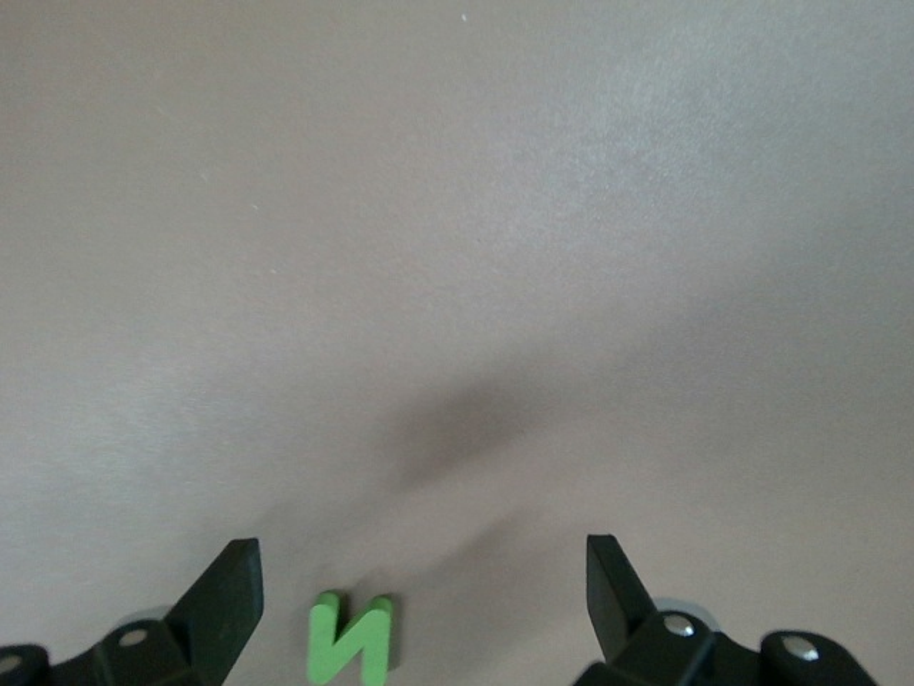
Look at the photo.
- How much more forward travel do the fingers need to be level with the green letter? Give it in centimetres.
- ~3.4 cm
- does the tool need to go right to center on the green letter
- no
